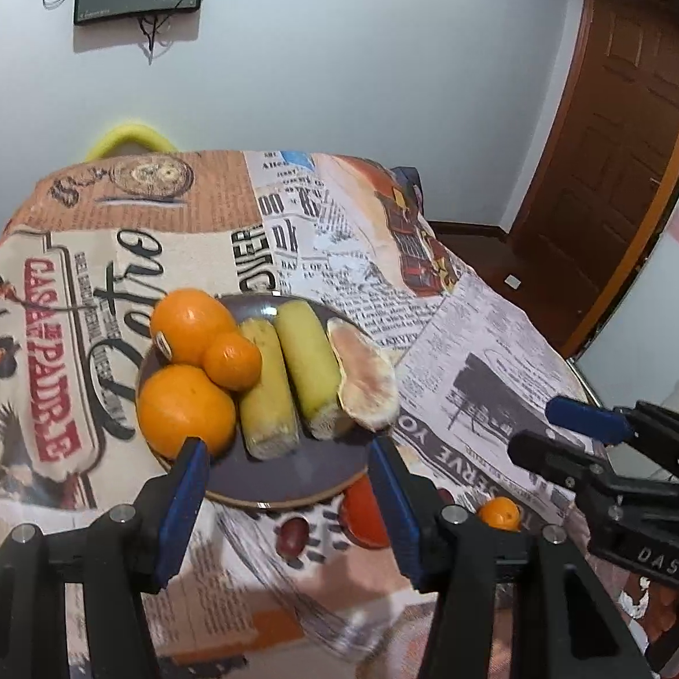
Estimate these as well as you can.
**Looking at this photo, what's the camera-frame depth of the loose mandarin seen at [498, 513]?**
8.0 inches

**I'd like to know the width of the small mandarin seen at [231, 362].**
1.5 inches

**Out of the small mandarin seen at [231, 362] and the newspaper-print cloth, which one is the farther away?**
The newspaper-print cloth

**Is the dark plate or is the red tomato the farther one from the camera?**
The dark plate

